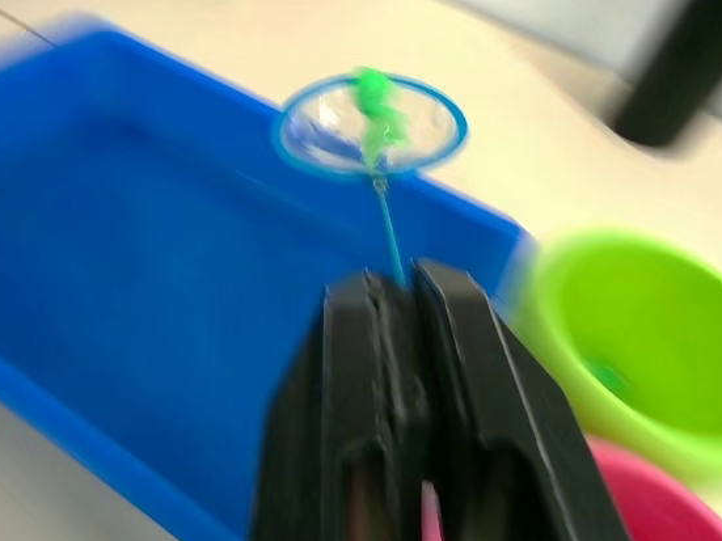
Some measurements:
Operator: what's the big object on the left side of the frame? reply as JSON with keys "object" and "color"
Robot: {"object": "bin", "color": "blue"}
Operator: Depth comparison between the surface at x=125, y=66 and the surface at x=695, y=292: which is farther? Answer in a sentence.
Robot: The surface at x=125, y=66 is further away.
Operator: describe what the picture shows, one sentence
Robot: A black gripper holds the thin handle of a small hoop net with a bright green item on it, near a blue bin and green and pink containers on a pale surface.
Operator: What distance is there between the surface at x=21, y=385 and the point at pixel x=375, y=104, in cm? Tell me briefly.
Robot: approx 15.5 centimeters
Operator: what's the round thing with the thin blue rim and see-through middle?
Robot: a small hoop net
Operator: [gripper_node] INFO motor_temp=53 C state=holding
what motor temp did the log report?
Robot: 53 C
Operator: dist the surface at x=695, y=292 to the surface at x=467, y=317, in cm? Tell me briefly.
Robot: Looks like 22.8 centimeters.
